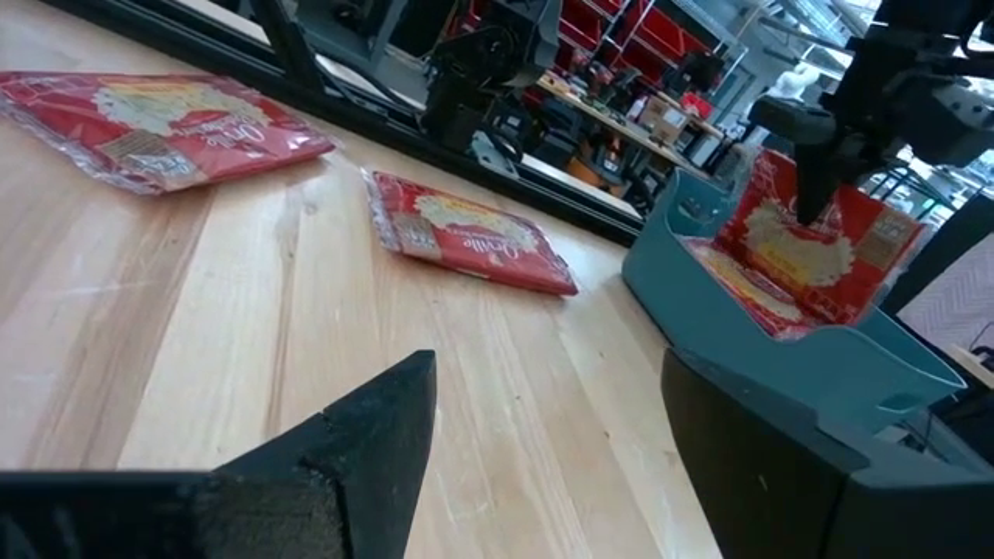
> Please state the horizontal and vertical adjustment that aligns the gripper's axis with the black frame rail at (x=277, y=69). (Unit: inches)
7.6 left, then 2.9 up
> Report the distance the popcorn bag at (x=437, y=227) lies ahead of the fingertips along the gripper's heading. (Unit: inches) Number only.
10.0
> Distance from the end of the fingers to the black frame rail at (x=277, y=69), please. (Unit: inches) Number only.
15.9
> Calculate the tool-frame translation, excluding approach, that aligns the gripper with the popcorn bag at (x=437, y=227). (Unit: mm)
55 left, then 35 down
